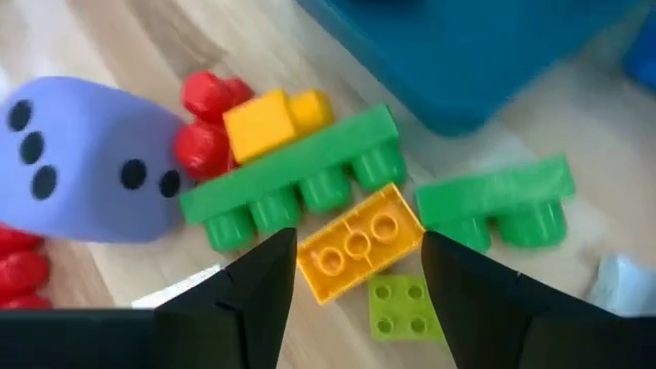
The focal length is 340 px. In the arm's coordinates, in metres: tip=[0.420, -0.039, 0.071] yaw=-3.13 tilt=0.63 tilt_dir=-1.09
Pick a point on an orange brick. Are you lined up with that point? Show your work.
Orange brick: at (372, 236)
Going straight down, the gripper lands at: (387, 246)
Gap right in the image ≈ -0.008 m
Gap up in the image ≈ 0.005 m
Image right, in the arm's axes = (cos(yaw), sin(yaw)) = (cos(-3.13), sin(-3.13)) = (-1.000, -0.012)
Image up, in the arm's axes = (-sin(yaw), cos(yaw)) = (0.012, -1.000)
Move = gap right × image right + gap up × image up = -0.008 × (-1.000, -0.012) + 0.005 × (0.012, -1.000) = (0.008, -0.005) m
New position = tip + move = (0.420, -0.039) + (0.008, -0.005) = (0.428, -0.044) m
Distance to move = √(0.008² + (-0.005)²) = 0.009 m
Lined up (within 0.02 m)? 0.009 < 0.02, so yes
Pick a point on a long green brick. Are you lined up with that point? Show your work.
Long green brick: at (365, 131)
Going straight down, the gripper lands at: (387, 246)
Gap right in the image ≈ -0.007 m
Gap up in the image ≈ 0.056 m
Image right, in the arm's axes = (cos(yaw), sin(yaw)) = (cos(-3.13), sin(-3.13)) = (-1.000, -0.012)
Image up, in the arm's axes = (-sin(yaw), cos(yaw)) = (0.012, -1.000)
Move = gap right × image right + gap up × image up = -0.007 × (-1.000, -0.012) + 0.056 × (0.012, -1.000) = (0.008, -0.056) m
New position = tip + move = (0.420, -0.039) + (0.008, -0.056) = (0.428, -0.095) m
Distance to move = √(0.008² + (-0.056)²) = 0.057 m
Lined up (within 0.02 m)? 0.057 ≥ 0.02, so no
